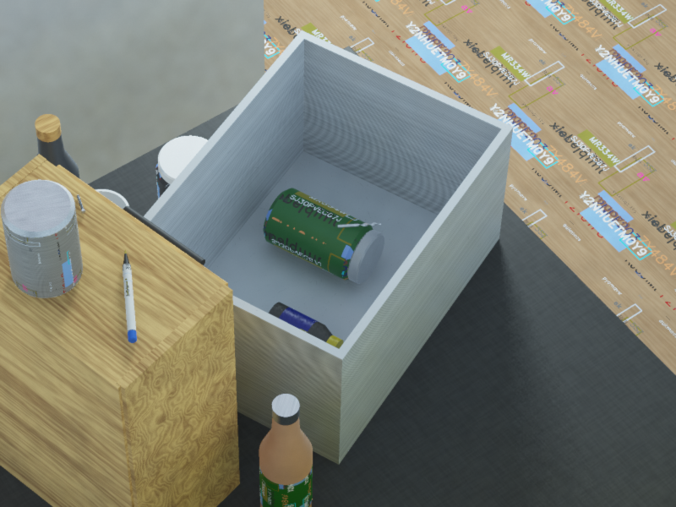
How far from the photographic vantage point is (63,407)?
2.25 meters

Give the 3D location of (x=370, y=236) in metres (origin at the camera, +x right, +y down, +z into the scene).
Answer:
(0.040, -0.022, 2.634)

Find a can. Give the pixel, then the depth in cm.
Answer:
[42,238], 210.2 cm

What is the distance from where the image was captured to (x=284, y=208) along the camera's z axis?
2.66 meters

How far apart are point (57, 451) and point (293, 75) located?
597 millimetres

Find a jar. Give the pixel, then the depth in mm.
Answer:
(322,237), 2636 mm

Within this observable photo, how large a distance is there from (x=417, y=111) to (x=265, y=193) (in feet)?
0.83

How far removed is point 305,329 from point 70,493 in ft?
1.19

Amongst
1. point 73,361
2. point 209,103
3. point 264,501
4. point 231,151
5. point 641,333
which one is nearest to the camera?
point 73,361

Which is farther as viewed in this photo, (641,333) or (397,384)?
(641,333)

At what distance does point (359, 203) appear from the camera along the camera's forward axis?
275.8 cm

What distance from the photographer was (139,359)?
2.14 metres

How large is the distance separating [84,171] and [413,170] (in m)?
0.64

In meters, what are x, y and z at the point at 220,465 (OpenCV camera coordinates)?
(-0.134, 0.242, 2.424)

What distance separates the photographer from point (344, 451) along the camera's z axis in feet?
8.26

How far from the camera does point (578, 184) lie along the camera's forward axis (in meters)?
3.80

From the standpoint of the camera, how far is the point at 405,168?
2.71 metres

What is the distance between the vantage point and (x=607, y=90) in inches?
154.96

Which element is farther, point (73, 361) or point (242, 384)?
point (242, 384)
